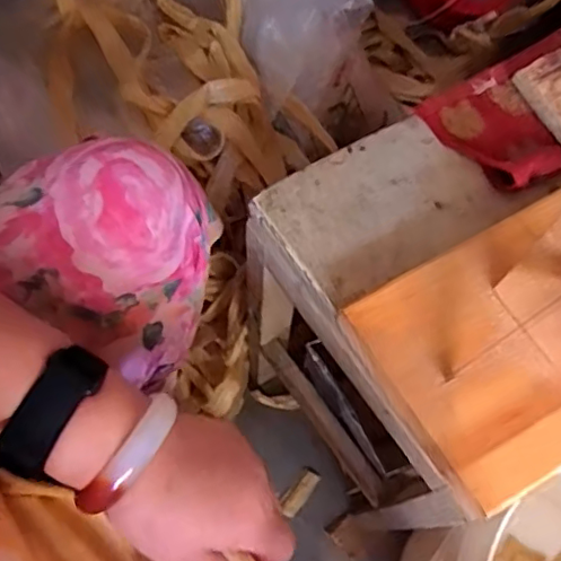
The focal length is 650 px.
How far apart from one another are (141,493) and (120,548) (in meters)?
0.07

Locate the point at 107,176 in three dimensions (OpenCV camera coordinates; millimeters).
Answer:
(-108, -63, 402)

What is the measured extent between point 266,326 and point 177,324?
0.632 feet

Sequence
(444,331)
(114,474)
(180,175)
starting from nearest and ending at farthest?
(114,474) < (444,331) < (180,175)

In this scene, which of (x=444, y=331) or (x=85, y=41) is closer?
(x=444, y=331)

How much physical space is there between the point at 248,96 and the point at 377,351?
36.1 centimetres

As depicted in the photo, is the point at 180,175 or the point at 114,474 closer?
the point at 114,474

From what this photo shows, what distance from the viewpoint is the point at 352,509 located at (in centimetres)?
78.9

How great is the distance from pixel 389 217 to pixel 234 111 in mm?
271

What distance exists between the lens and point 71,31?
77.6 cm

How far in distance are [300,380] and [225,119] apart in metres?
0.28

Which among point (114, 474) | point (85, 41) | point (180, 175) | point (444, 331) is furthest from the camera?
point (85, 41)

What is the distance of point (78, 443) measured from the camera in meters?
0.30

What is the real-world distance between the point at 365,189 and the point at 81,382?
9.51 inches

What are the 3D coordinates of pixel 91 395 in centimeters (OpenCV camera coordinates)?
(-9.2, 5.7, 30.8)

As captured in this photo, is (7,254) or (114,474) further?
(7,254)

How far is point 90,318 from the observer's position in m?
0.41

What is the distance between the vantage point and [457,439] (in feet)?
1.19

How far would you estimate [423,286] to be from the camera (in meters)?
0.39

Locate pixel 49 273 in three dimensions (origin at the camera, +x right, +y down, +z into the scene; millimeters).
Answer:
(-144, -3, 393)

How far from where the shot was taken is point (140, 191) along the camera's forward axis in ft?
1.32

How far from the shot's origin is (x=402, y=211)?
1.479ft

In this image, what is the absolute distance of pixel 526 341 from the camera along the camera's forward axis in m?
0.39
